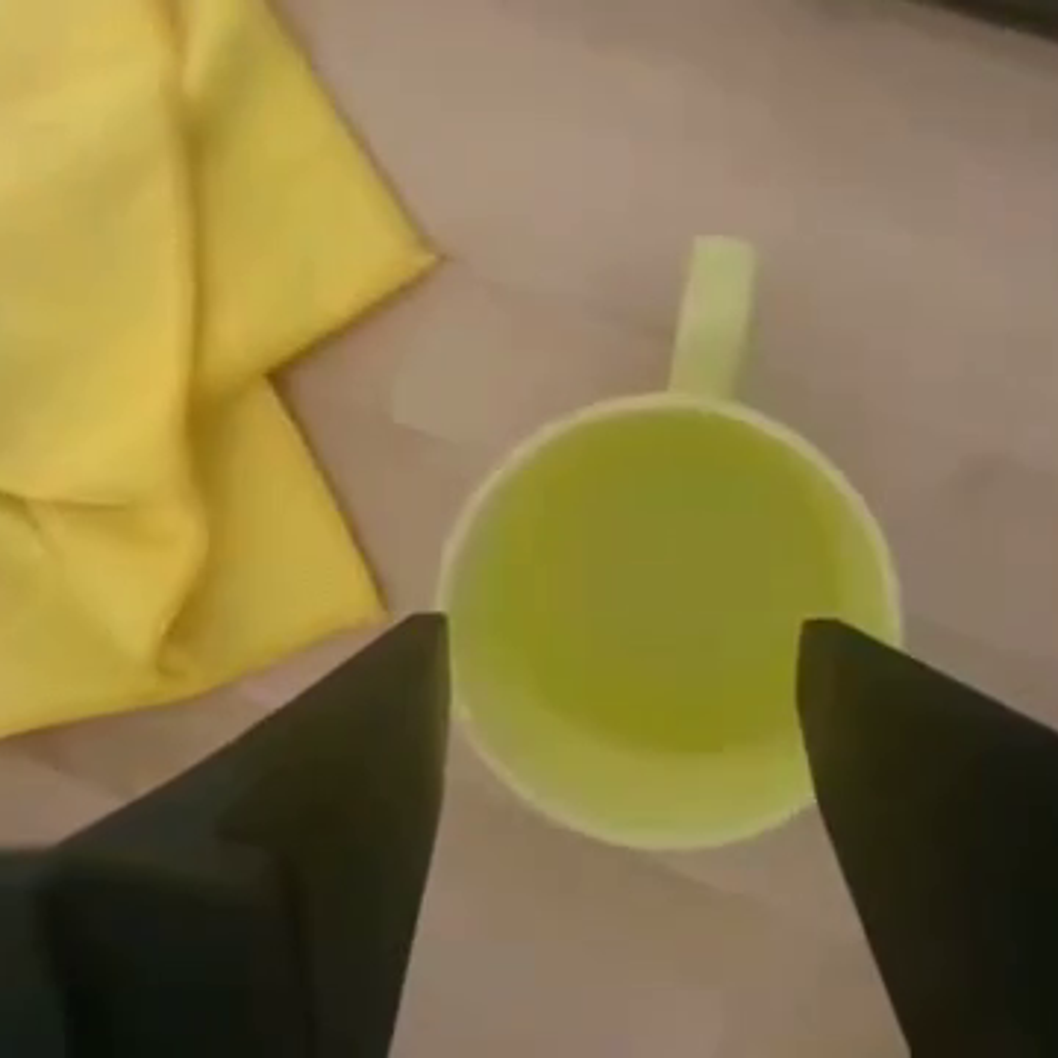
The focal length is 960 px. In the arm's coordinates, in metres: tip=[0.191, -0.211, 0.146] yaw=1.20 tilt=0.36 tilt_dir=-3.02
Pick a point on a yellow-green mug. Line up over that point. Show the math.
Yellow-green mug: at (589, 589)
Spot straight below the gripper: (659, 592)
Error right in the image ≈ -0.016 m
Error up in the image ≈ 0.001 m
Image right, in the arm's axes = (cos(yaw), sin(yaw)) = (cos(1.20), sin(1.20)) = (0.362, 0.932)
Image up, in the arm's axes = (-sin(yaw), cos(yaw)) = (-0.932, 0.362)
Move = error right * image right + error up * image up = -0.016 * (0.362, 0.932) + 0.001 * (-0.932, 0.362) = (-0.007, -0.015) m
New position = tip + move = (0.191, -0.211) + (-0.007, -0.015) = (0.184, -0.226) m
Length of the move = sqrt((-0.007)^2 + (-0.015)^2) = 0.017 m
Lined up to begin with (within 0.02 m)? 0.017 < 0.02, so yes
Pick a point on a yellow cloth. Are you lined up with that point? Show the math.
Yellow cloth: at (95, 224)
Spot straight below the gripper: (659, 592)
Error right in the image ≈ -0.156 m
Error up in the image ≈ 0.096 m
Image right, in the arm's axes = (cos(yaw), sin(yaw)) = (cos(1.20), sin(1.20)) = (0.362, 0.932)
Image up, in the arm's axes = (-sin(yaw), cos(yaw)) = (-0.932, 0.362)
Move = error right * image right + error up * image up = -0.156 * (0.362, 0.932) + 0.096 * (-0.932, 0.362) = (-0.146, -0.111) m
New position = tip + move = (0.191, -0.211) + (-0.146, -0.111) = (0.045, -0.322) m
Length of the move = sqrt((-0.146)^2 + (-0.111)^2) = 0.183 m
Lined up (within 0.02 m)? 0.183 >= 0.02, so no
